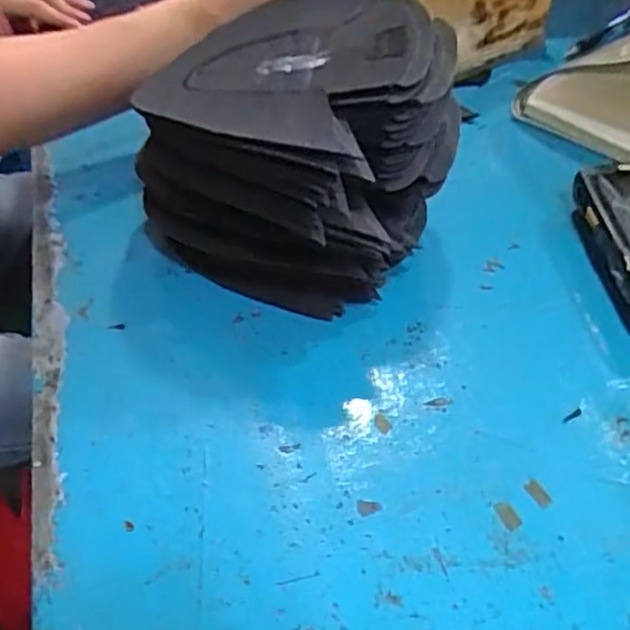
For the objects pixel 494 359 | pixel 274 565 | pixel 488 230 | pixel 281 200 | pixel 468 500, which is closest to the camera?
pixel 274 565

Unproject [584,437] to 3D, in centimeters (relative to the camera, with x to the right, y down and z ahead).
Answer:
(13.9, 6.6, 35.1)

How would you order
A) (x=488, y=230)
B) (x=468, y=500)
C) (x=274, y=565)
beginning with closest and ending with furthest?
1. (x=274, y=565)
2. (x=468, y=500)
3. (x=488, y=230)

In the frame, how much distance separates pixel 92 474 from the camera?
1.057ft

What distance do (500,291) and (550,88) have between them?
0.771ft

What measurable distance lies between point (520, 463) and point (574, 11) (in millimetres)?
718

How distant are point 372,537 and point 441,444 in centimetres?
6.8

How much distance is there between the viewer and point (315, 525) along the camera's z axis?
0.31 m

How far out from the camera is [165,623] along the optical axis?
0.27 meters

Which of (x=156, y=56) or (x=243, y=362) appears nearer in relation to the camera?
(x=243, y=362)

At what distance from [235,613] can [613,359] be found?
259 mm

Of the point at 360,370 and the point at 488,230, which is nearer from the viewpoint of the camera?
the point at 360,370

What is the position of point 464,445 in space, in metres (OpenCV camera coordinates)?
(0.078, 0.070, 0.346)

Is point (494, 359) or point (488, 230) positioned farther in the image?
point (488, 230)

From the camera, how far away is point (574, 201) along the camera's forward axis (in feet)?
1.64

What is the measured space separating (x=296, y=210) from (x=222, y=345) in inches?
3.73

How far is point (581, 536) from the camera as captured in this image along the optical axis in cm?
30.5

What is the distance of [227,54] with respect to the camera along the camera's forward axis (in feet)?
1.49

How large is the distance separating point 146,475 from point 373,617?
134 mm

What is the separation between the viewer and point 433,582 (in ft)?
0.94

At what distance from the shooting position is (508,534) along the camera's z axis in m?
0.31

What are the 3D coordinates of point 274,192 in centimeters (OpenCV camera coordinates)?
(-2.3, -6.2, 35.6)

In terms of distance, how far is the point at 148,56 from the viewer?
0.52 m
